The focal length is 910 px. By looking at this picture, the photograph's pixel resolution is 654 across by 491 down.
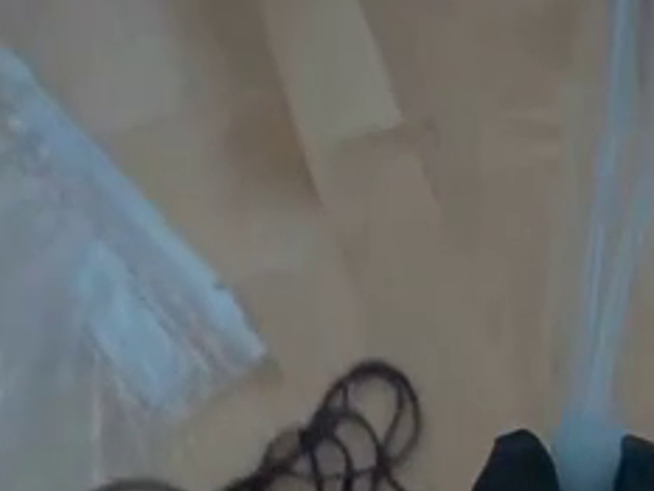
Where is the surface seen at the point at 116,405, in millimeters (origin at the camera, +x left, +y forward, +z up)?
(72, 330, -56)

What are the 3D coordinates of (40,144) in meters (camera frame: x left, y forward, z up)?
(0.114, 0.401, 0.040)

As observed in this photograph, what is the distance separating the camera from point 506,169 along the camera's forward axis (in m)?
0.363

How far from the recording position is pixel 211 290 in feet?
1.148

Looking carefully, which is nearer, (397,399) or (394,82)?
(397,399)

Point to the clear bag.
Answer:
[590, 391]

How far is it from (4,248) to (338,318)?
13.4 cm

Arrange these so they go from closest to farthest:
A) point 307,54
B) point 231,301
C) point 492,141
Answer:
1. point 231,301
2. point 492,141
3. point 307,54

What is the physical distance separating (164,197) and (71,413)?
0.094 m

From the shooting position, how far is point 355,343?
0.329 m

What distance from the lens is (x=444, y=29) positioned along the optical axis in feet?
1.344

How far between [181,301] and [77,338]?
0.127 ft

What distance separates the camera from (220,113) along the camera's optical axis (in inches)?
15.70

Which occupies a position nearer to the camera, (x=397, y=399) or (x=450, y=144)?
(x=397, y=399)

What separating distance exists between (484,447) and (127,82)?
0.224 meters

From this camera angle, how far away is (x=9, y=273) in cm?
36.7

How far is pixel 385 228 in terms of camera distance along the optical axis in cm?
35.6

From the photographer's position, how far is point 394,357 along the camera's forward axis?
1.064 ft
